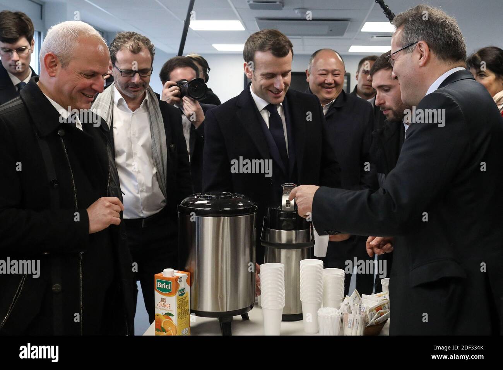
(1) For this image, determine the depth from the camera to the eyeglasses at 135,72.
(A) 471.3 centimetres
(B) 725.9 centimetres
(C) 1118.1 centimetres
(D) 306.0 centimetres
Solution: D
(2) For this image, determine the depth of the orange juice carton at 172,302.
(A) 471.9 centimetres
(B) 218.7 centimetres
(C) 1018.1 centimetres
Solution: B
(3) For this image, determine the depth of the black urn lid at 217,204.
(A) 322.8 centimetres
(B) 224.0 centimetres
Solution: B
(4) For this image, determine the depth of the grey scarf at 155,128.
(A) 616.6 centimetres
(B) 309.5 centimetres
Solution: B
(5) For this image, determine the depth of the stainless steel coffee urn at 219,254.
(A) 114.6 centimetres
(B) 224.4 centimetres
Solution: B
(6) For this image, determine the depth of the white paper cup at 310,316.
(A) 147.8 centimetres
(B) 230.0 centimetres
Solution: B
